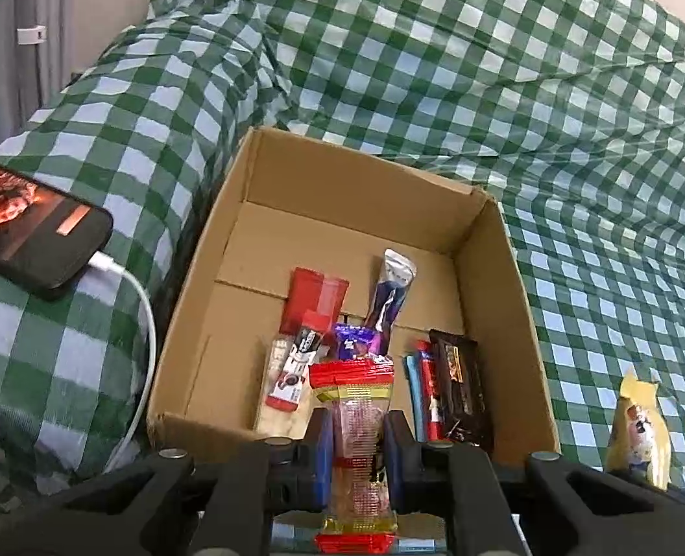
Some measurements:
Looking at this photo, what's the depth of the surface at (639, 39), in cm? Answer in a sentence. The depth of the surface at (639, 39) is 64.5 cm.
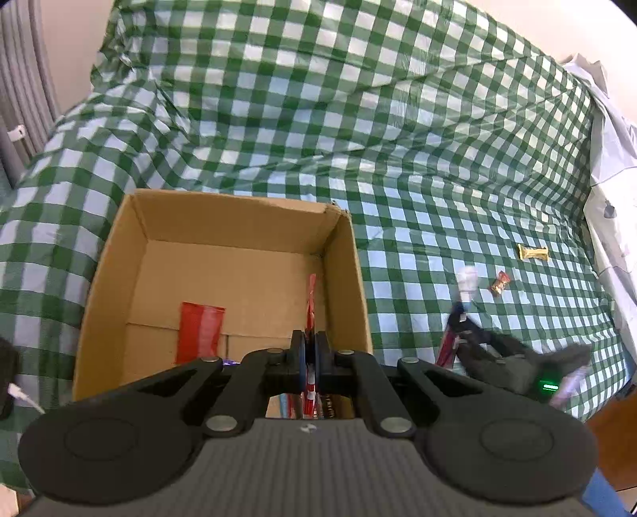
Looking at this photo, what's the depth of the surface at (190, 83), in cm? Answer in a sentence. The depth of the surface at (190, 83) is 43.3 cm.
